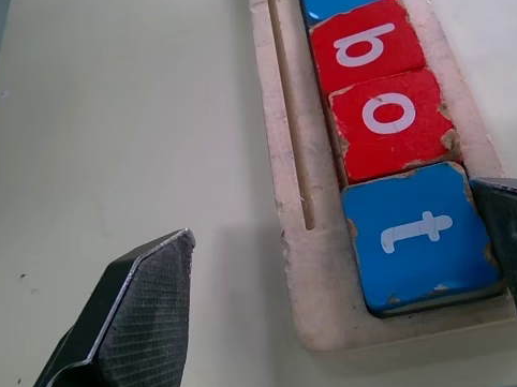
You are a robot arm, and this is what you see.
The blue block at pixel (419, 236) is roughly 3.0 cm across.
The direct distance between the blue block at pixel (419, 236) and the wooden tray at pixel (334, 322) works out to 2.8 cm.
